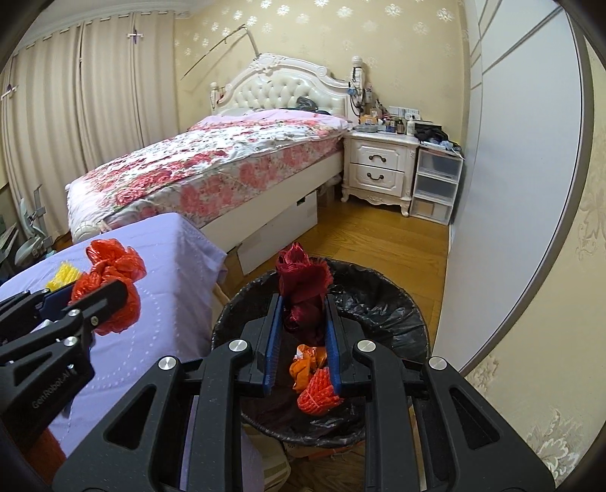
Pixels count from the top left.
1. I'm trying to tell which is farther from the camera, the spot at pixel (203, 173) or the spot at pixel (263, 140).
Ranking the spot at pixel (203, 173) and the spot at pixel (263, 140) by depth, the farther comes out as the spot at pixel (263, 140).
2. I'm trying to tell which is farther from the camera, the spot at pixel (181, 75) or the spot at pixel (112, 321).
Ranking the spot at pixel (181, 75) and the spot at pixel (112, 321) by depth, the farther comes out as the spot at pixel (181, 75).
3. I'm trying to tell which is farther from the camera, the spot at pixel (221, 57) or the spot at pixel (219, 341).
Ranking the spot at pixel (221, 57) and the spot at pixel (219, 341) by depth, the farther comes out as the spot at pixel (221, 57).
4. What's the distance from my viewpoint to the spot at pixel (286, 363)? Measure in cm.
From the lens, the spot at pixel (286, 363) is about 33.6 centimetres away.
